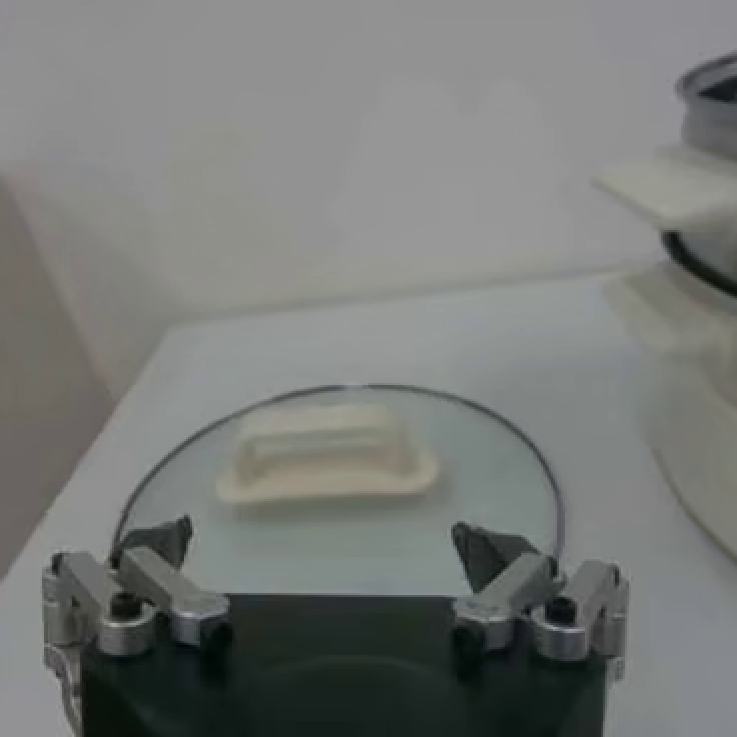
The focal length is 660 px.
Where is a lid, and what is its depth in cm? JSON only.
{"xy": [357, 537], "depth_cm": 39.9}
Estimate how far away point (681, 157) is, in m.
0.284
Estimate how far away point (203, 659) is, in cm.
14.1
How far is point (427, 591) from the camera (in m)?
0.354
